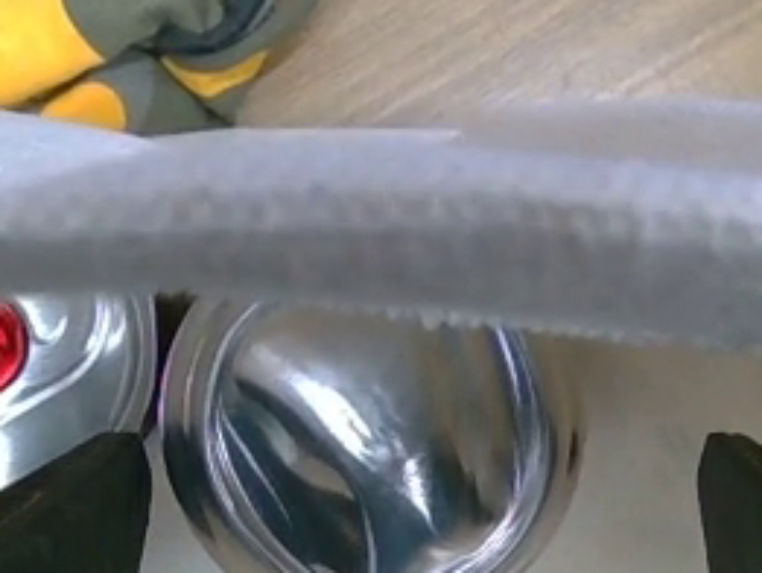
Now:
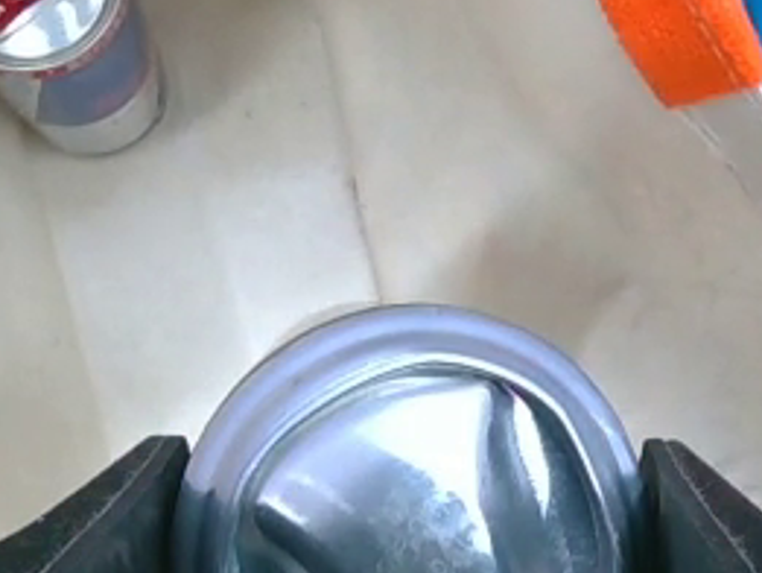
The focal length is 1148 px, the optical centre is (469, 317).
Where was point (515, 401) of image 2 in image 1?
moved
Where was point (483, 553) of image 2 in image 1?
moved
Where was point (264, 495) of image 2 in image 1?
moved
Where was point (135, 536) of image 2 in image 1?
on the gripper
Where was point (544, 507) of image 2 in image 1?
moved
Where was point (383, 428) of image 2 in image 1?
moved
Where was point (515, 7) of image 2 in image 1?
out of view
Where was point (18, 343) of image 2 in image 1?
out of view
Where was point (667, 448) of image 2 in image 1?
on the gripper
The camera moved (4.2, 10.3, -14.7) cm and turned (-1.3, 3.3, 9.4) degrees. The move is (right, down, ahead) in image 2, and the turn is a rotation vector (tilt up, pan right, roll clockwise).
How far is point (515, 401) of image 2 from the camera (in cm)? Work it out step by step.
Same point in image 1: it moved, so can't triangulate
Depth by eye ≈ 12.6 cm
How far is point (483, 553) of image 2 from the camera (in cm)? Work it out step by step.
Same point in image 1: it moved, so can't triangulate
Depth by eye ≈ 12.2 cm
